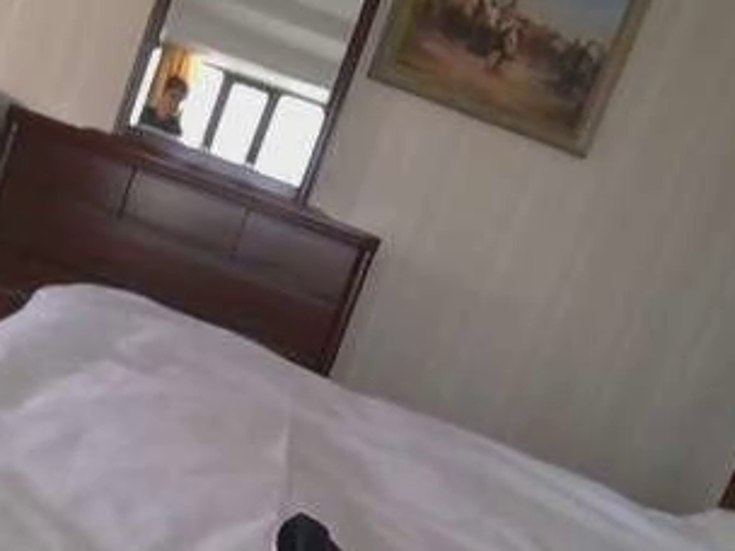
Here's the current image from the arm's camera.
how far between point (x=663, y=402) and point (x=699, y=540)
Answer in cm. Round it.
231 cm
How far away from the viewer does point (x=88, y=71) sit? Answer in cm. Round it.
325 cm
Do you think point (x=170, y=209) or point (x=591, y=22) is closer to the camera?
Point (x=170, y=209)
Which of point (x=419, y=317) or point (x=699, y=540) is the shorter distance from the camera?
Point (x=699, y=540)
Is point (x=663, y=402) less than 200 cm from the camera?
No
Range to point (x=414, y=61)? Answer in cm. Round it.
336 cm
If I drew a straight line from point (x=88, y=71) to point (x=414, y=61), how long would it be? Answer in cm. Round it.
111 cm
